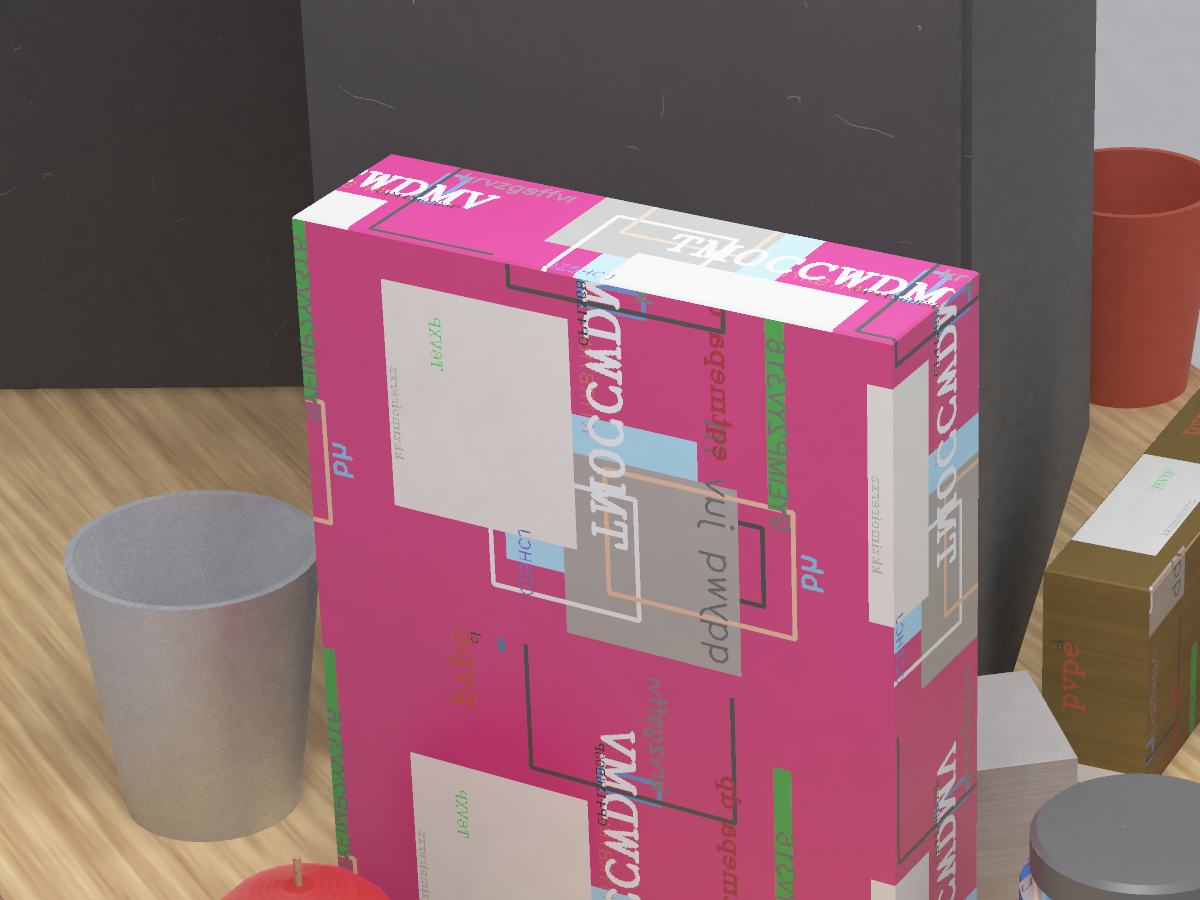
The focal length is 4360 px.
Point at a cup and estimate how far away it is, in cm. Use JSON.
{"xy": [1143, 275], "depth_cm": 177.6}
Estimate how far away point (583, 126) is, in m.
1.435
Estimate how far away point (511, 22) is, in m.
1.425
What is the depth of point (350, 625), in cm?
140.2
